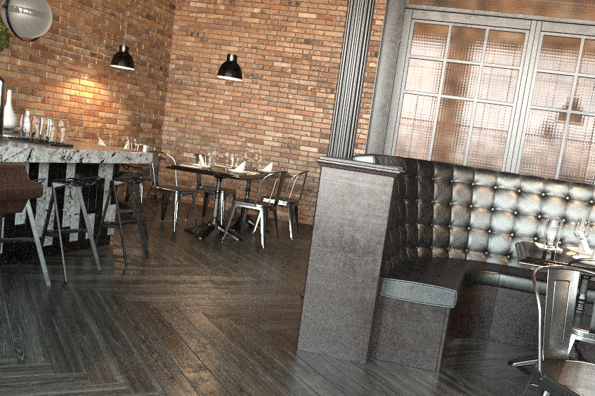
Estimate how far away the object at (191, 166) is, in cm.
691.6
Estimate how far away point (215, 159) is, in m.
6.863
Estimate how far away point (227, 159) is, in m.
7.108
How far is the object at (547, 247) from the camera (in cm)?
412.4
